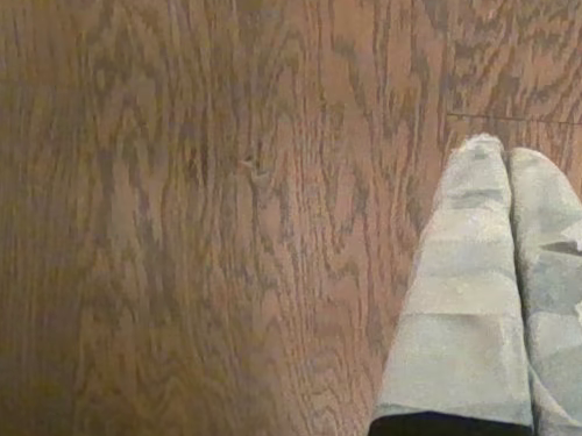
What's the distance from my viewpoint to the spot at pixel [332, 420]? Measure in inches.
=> Roughly 22.0 in
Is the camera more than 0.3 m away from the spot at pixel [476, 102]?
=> Yes
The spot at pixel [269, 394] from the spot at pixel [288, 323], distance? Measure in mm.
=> Roughly 55 mm
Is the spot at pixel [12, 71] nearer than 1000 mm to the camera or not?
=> Yes
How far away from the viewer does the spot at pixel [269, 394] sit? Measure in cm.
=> Roughly 56.4 cm
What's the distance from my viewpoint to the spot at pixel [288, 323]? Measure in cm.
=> Roughly 55.5 cm
